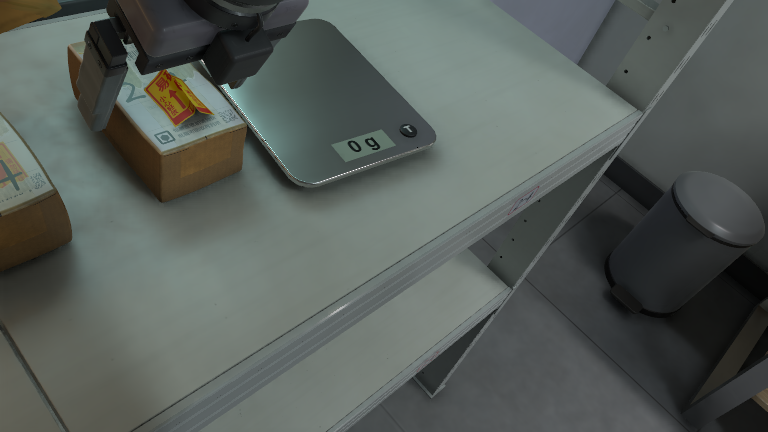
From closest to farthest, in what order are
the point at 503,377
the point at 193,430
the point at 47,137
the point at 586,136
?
1. the point at 193,430
2. the point at 47,137
3. the point at 586,136
4. the point at 503,377

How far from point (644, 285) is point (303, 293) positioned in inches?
57.32

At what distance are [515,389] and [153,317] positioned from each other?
1204mm

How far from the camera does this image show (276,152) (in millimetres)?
528

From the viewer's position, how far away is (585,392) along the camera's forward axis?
1.51 metres

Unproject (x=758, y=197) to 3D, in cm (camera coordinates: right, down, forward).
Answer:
(112.1, -5.5, 180.0)

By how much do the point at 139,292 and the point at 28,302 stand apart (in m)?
0.07

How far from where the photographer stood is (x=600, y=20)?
74.95 inches

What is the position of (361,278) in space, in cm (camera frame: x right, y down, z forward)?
(-1.8, 5.0, 48.6)

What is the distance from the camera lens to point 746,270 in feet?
6.24

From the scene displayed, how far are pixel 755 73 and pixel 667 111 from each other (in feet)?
0.88

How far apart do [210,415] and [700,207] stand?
1427 mm

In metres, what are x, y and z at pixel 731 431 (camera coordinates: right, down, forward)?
(0.896, 0.556, 1.551)

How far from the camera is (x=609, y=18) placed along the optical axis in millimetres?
1905

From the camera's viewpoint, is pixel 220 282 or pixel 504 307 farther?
pixel 504 307

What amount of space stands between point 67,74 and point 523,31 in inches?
22.49

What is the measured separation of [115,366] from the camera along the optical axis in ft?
1.28

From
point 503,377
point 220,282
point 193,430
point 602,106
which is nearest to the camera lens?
point 193,430

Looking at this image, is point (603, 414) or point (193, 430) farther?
point (603, 414)

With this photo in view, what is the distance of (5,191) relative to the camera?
386 millimetres

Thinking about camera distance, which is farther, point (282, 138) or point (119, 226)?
point (282, 138)

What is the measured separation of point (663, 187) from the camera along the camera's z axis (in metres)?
2.00

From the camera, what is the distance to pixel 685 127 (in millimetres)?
1871
